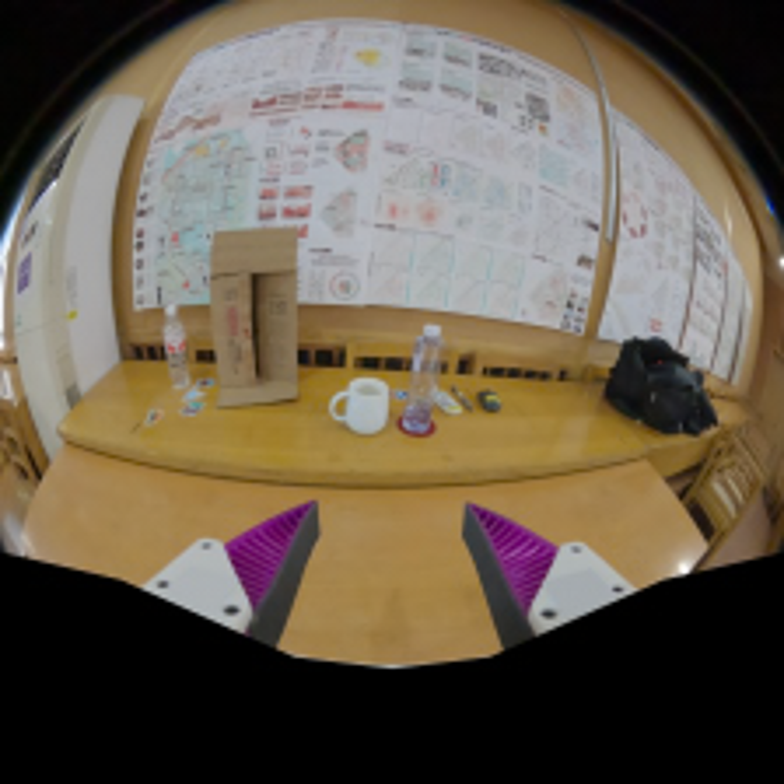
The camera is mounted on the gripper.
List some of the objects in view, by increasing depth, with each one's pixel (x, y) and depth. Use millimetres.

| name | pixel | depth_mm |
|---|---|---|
| white mug | [369, 397] | 602 |
| clear plastic bottle | [425, 372] | 617 |
| clear plastic bottle | [173, 330] | 625 |
| cardboard box | [253, 285] | 671 |
| small black object | [488, 397] | 797 |
| wooden chair | [358, 355] | 935 |
| wooden chair | [491, 365] | 1005 |

